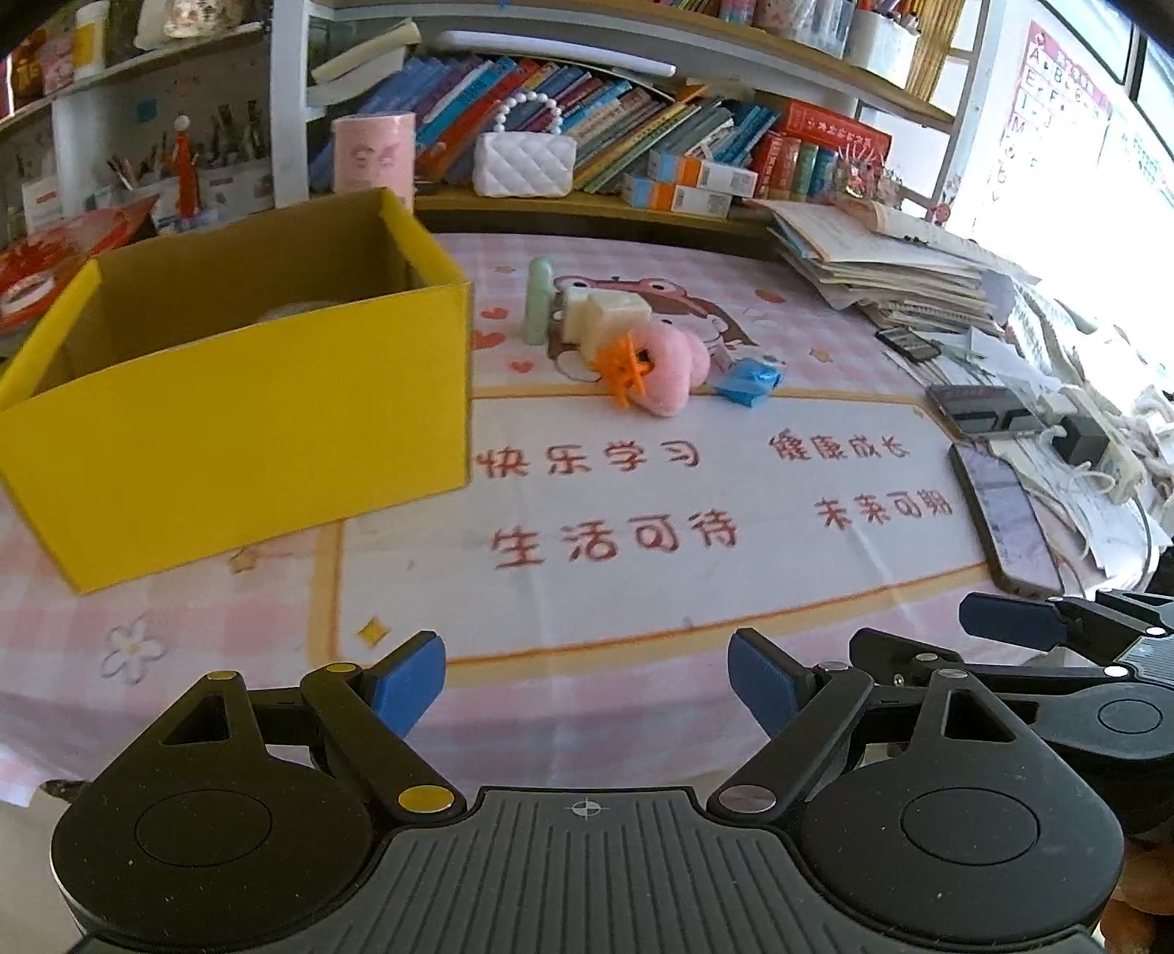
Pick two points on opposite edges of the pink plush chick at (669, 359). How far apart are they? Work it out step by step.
True size ≈ 6.2 cm
Edge pixels: (669, 416), (670, 325)
Size in the image = sqrt((670 - 669)^2 + (416 - 325)^2) = 91 px
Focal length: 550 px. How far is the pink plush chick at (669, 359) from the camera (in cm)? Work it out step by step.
Distance = focal length * true size / size in the image = 550 * 6.2 / 91 = 37.5 cm
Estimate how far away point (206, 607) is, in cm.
21.1
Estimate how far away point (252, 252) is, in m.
0.305
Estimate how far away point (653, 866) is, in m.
0.049
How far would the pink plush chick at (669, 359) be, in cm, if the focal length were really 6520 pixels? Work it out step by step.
Distance = focal length * true size / size in the image = 6520 * 6.2 / 91 = 444.2 cm
